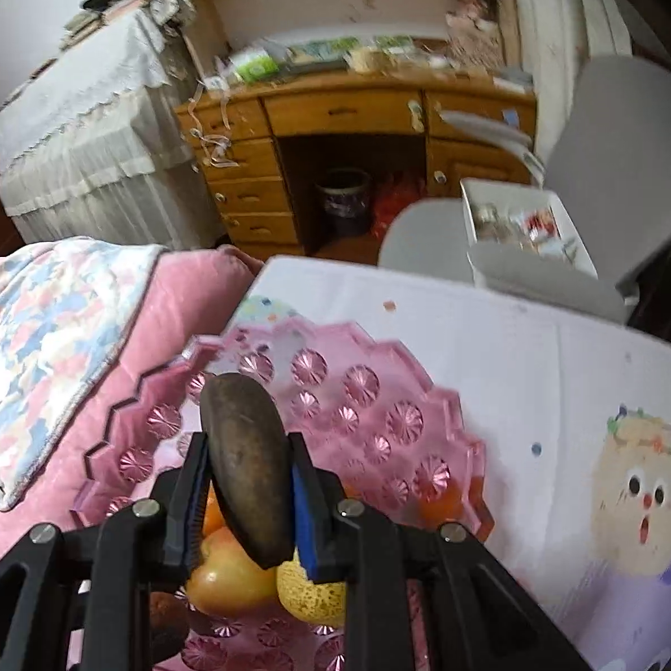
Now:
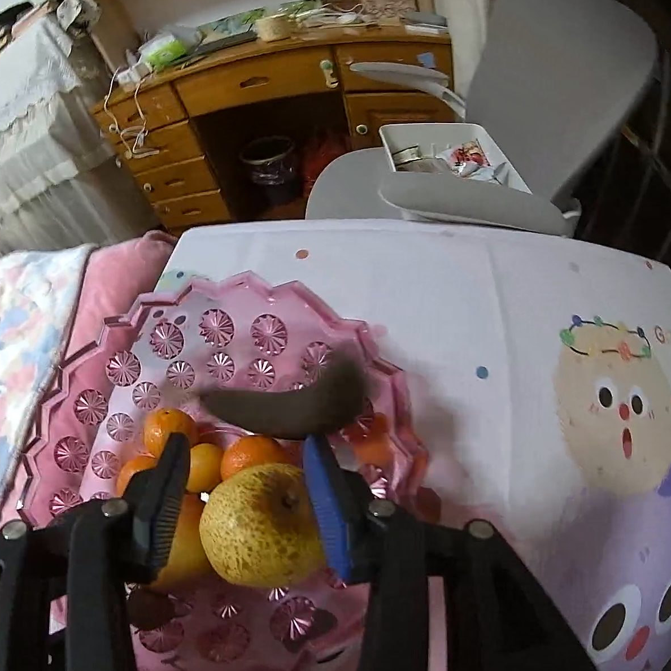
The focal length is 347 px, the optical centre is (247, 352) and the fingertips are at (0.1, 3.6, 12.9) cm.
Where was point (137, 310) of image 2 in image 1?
[232, 335]
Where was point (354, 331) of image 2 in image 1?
[445, 398]
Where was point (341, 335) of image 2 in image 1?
[432, 400]
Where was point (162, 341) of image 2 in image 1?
[252, 370]
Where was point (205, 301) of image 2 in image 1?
[302, 340]
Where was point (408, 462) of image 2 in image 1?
[476, 527]
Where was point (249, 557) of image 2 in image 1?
[328, 598]
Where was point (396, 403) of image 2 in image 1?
[472, 473]
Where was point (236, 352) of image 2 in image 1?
[324, 395]
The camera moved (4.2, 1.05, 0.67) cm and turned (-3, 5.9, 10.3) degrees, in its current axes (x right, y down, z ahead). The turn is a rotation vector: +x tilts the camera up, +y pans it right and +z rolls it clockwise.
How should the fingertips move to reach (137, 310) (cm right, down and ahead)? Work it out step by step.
Same point in image 1: (232, 335)
Lens distortion: too large to triangulate
Depth by eye ≈ 25.8 cm
Right of the camera ≈ -8.6 cm
Down from the camera ≈ -3.2 cm
From the fingertips = (right, down, depth) − fingertips = (-8.6, -3.2, 25.8) − (0.1, 3.6, 12.9) = (-8.7, -6.8, 12.9) cm
Between the fingers? no
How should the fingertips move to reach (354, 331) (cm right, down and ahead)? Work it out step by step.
Same point in image 1: (445, 398)
Lens distortion: too large to triangulate
Depth by eye ≈ 18.8 cm
Right of the camera ≈ 6.0 cm
Down from the camera ≈ -1.2 cm
From the fingertips = (right, down, depth) − fingertips = (6.0, -1.2, 18.8) − (0.1, 3.6, 12.9) = (5.9, -4.8, 5.9) cm
Between the fingers? no
